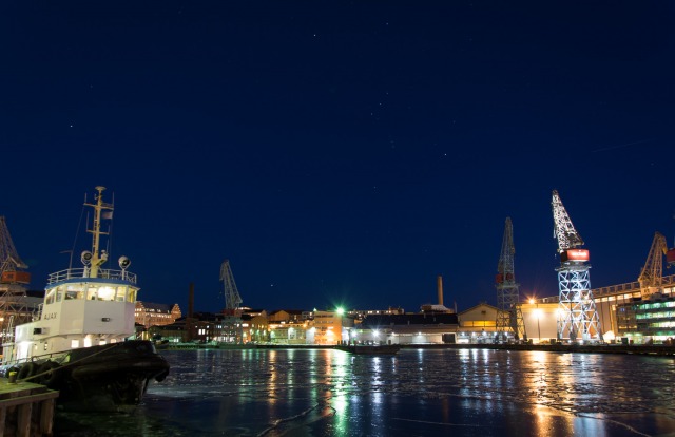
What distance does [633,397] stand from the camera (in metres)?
32.0

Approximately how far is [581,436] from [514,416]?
5.23 metres

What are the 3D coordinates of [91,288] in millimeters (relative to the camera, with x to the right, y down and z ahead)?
(-16315, 4647, 33500)

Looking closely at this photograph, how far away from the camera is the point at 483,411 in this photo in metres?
27.1

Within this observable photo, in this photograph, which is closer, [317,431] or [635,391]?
[317,431]

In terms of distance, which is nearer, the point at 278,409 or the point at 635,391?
the point at 278,409

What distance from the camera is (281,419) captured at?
2473 cm

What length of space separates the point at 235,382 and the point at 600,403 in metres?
29.3

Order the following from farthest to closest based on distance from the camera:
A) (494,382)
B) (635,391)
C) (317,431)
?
(494,382), (635,391), (317,431)

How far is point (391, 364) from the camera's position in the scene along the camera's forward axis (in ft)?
245

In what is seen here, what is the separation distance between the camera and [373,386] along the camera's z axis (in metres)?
39.9

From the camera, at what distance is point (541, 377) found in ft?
155

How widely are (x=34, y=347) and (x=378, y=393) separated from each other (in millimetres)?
23693

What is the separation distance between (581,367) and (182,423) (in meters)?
53.0

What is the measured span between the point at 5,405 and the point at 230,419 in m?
10.0

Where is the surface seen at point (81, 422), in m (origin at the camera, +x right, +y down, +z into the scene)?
(-12.58, 10.04, 24.88)

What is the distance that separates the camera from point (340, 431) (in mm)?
21703

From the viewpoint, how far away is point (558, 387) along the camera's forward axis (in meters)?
37.4

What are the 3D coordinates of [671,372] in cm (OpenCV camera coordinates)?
(3571, 1642, 5409)

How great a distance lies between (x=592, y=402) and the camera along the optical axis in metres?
29.2

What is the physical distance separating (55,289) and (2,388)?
1589cm

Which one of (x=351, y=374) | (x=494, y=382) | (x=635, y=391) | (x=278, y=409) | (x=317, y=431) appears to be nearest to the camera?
(x=317, y=431)

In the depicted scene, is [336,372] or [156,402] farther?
[336,372]
